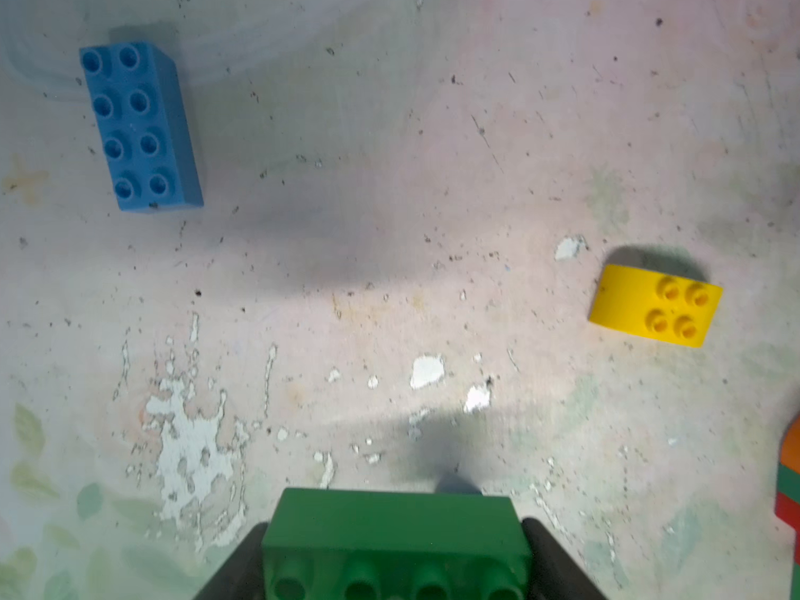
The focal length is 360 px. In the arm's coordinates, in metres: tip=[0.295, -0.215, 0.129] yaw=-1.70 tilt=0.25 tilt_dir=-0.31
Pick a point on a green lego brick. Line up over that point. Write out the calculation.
Green lego brick: pixel (394, 534)
Spot straight below the gripper: (396, 525)
Error right in the image ≈ 0.000 m
Error up in the image ≈ 0.011 m (measured in the arm's xy plane; from this camera angle, the point appears below the landing spot)
Image right, in the arm's axes = (cos(yaw), sin(yaw)) = (cos(-1.70), sin(-1.70)) = (-0.129, -0.992)
Image up, in the arm's axes = (-sin(yaw), cos(yaw)) = (0.992, -0.129)
Move = error right × image right + error up × image up = 0.000 × (-0.129, -0.992) + 0.011 × (0.992, -0.129) = (0.011, -0.001) m
New position = tip + move = (0.295, -0.215) + (0.011, -0.001) = (0.306, -0.216) m
Distance to move = √(0.011² + (-0.001)²) = 0.011 m
Already lined up (within 0.02 m)? 0.011 < 0.02, so yes
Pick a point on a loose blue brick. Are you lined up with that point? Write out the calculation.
Loose blue brick: pixel (140, 126)
Spot straight below the gripper: (396, 525)
Error right in the image ≈ -0.112 m
Error up in the image ≈ 0.118 m
Image right, in the arm's axes = (cos(yaw), sin(yaw)) = (cos(-1.70), sin(-1.70)) = (-0.129, -0.992)
Image up, in the arm's axes = (-sin(yaw), cos(yaw)) = (0.992, -0.129)
Move = error right × image right + error up × image up = -0.112 × (-0.129, -0.992) + 0.118 × (0.992, -0.129) = (0.132, 0.096) m
New position = tip + move = (0.295, -0.215) + (0.132, 0.096) = (0.427, -0.119) m
Distance to move = √(0.132² + 0.096²) = 0.163 m
Lined up (within 0.02 m)? 0.163 ≥ 0.02, so no
